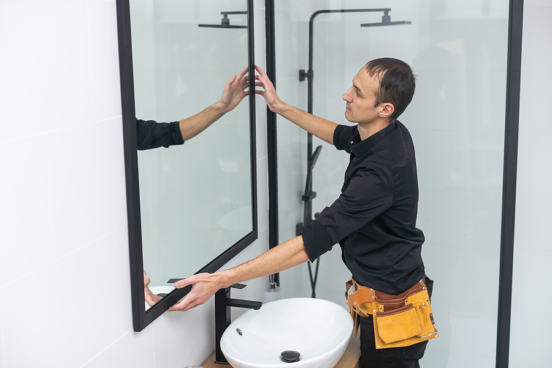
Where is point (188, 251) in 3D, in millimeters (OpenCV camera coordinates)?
(-265, 205, 1490)

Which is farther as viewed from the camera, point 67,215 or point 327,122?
point 327,122

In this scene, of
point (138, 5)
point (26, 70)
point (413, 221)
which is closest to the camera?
point (26, 70)

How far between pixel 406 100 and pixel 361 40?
0.54m

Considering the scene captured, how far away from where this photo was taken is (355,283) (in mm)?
1657

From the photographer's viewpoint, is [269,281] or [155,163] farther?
[269,281]

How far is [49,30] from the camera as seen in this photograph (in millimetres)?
929

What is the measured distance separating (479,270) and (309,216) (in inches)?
29.7

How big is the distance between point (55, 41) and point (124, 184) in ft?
1.21

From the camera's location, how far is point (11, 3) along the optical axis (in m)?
0.84

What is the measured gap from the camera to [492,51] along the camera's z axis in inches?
72.6

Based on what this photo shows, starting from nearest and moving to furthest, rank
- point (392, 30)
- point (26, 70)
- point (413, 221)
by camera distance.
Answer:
1. point (26, 70)
2. point (413, 221)
3. point (392, 30)

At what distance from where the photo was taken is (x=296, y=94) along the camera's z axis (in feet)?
7.01

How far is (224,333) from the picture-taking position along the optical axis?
157cm

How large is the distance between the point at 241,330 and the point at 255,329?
59mm

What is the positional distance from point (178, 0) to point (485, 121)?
1234 mm

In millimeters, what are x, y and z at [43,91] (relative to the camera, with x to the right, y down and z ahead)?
(-434, -173, 920)

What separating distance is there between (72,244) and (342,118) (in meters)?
1.35

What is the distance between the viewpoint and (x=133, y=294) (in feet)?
4.06

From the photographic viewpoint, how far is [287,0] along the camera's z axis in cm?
208

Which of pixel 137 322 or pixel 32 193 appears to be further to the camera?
pixel 137 322

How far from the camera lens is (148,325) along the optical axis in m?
1.32

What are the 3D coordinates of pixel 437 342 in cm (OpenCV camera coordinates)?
(69, 68, 212)
